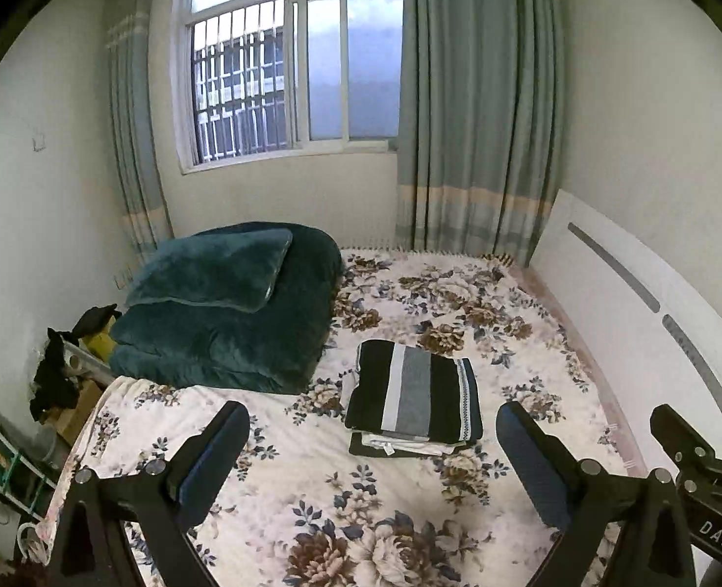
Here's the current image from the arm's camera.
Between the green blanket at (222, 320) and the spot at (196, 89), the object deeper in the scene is the spot at (196, 89).
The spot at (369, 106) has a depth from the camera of 1363mm.
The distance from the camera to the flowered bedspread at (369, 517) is 502mm.
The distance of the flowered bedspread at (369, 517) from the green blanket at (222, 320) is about 665mm.
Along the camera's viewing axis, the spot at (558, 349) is 869mm out.
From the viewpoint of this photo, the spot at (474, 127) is 1194mm away.
